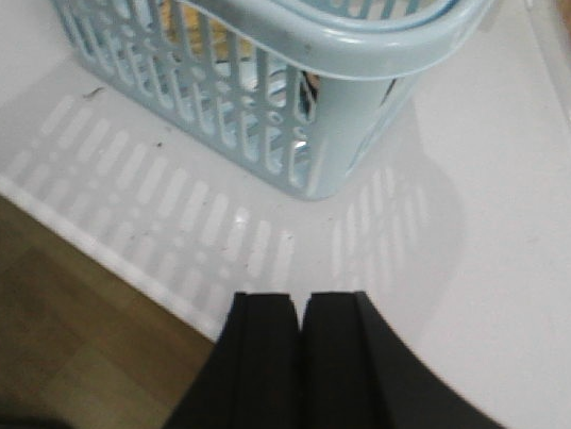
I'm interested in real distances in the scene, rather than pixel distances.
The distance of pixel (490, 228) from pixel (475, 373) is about 109 millimetres.
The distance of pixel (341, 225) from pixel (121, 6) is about 205 millimetres.
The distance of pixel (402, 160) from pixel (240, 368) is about 348 millimetres.
